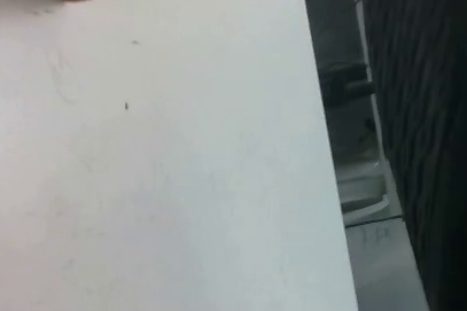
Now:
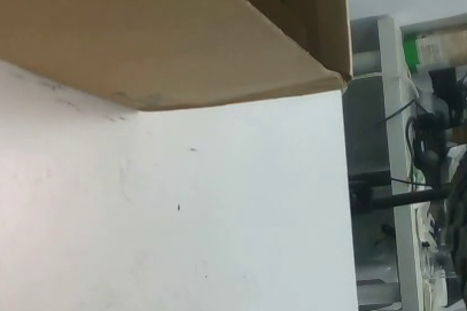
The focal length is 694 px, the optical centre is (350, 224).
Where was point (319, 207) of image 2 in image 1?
[287, 98]
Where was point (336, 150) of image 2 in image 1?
[300, 37]
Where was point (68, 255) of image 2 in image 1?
[5, 162]
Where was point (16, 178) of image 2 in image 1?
out of view
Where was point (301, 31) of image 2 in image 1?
out of view
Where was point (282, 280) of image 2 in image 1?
[254, 176]
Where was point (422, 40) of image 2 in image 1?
out of view
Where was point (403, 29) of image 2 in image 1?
out of view
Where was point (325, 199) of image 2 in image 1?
[292, 89]
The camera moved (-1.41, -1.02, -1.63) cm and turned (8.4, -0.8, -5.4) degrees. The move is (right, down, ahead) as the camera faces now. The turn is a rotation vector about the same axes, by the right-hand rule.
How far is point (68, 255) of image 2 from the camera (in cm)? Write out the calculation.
Match in image 1: (5, 162)
Lens distortion: small
Without the rotation = (5, 162) rotated by (-8.4, 0.8, 5.4) degrees = (21, 233)
Shift in x = 21 - 68 = -47 px
Pixels from centre = 21 - 350 = -329 px
Depth = (focal length * move right - pixels from centre * move ahead) / shift = (694 * (-1.41) - (-329) * (-1.63)) / (-47) = (-978.54 - 536.27) / (-47) = -1514.81 / (-47) = 32.2 cm
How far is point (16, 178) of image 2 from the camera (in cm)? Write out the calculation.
Match in image 1: out of view, so can't triangulate
Estimated depth: about 30.4 cm
